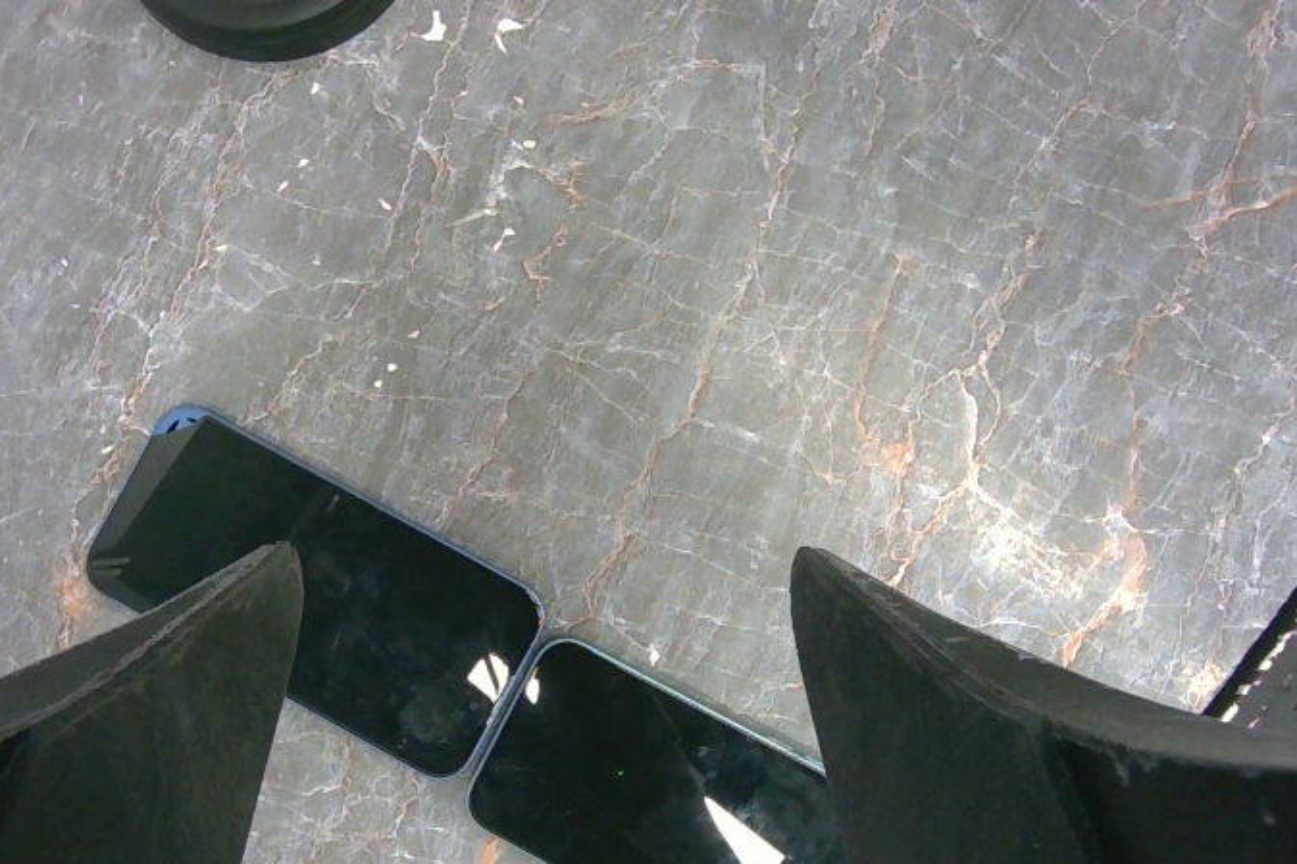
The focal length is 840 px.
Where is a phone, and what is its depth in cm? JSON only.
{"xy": [418, 634], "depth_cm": 27.8}
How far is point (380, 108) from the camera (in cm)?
28.7
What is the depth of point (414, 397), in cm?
28.5
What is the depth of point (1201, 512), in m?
0.28
